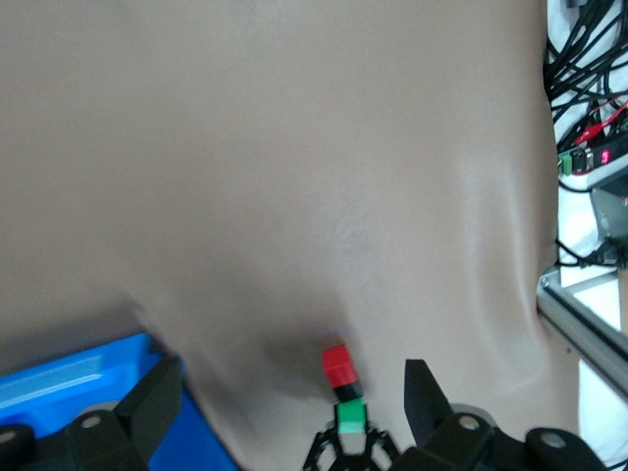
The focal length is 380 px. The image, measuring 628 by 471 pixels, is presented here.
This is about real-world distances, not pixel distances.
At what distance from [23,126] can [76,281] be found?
0.544ft

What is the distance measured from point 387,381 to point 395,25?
16.87 inches

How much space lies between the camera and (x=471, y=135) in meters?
0.386

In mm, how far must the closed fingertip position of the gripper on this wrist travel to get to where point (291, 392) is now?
375

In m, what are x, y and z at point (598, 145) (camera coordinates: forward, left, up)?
(0.429, -0.320, 0.107)

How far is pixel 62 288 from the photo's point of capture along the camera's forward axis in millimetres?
419

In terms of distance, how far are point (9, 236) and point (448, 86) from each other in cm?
46.8

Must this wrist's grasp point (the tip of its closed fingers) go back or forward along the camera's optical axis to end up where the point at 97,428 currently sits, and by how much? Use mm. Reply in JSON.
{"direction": "back", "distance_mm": 63}

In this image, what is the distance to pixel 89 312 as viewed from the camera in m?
0.434

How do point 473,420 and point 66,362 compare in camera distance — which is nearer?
point 473,420

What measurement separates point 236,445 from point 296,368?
6.25 inches

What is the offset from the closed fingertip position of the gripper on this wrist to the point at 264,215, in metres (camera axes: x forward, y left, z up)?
(0.238, 0.045, 0.088)

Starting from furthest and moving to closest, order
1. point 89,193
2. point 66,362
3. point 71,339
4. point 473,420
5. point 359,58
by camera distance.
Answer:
point 71,339 > point 66,362 > point 89,193 > point 359,58 > point 473,420

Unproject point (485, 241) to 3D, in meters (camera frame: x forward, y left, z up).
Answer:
(0.440, -0.195, -0.003)

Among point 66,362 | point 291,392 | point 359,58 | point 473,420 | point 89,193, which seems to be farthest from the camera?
point 291,392

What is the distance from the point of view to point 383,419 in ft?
1.812

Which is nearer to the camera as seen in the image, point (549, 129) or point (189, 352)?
point (549, 129)

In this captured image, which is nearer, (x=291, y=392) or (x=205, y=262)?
(x=205, y=262)

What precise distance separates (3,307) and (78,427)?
0.432 metres

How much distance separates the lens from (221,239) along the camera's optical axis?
0.410 meters

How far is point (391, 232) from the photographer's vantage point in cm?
42.3

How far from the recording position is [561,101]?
1.338 ft

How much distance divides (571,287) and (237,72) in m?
0.491

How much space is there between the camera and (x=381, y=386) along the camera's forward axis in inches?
20.64

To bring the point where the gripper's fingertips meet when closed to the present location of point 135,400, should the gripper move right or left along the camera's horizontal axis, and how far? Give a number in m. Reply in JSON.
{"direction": "left", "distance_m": 0.046}

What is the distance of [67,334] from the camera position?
0.444 metres

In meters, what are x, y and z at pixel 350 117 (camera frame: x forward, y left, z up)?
(0.367, -0.033, 0.118)
